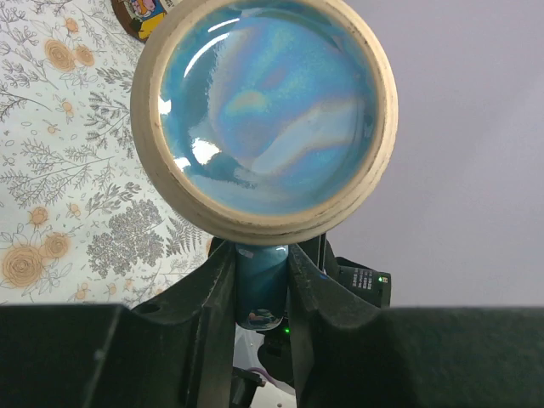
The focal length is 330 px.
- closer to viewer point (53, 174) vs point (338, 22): point (338, 22)
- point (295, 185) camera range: 104 mm
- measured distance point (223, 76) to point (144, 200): 456 mm
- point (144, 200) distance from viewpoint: 524 mm
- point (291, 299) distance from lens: 108 mm
